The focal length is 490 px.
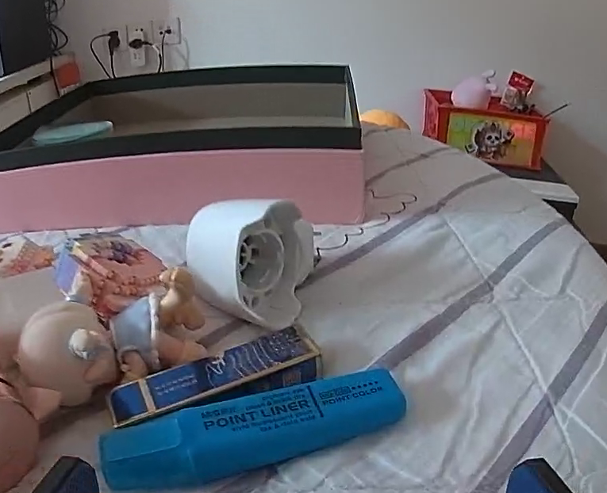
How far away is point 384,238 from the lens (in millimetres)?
272

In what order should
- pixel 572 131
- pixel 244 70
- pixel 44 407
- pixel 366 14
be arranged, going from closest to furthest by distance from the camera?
pixel 44 407, pixel 244 70, pixel 366 14, pixel 572 131

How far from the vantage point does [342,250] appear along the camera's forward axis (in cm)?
26.2

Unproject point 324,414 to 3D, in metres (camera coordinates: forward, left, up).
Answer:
(0.149, -0.007, -0.053)

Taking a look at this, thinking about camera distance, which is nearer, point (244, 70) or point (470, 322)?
point (470, 322)

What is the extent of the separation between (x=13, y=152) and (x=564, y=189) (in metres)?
1.278

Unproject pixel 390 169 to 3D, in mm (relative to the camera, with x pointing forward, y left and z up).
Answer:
(364, -65, 59)

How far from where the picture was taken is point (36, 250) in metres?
0.235

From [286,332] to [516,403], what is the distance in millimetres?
93

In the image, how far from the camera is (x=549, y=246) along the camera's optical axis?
0.264 metres

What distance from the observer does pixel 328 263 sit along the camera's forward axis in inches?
9.84

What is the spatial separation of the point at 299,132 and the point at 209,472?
0.191 metres

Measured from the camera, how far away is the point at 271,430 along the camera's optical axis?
143 millimetres

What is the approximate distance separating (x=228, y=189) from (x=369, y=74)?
124.5 cm

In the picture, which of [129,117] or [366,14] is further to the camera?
[366,14]

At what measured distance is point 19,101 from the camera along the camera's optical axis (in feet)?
3.731

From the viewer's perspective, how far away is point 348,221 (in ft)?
0.956
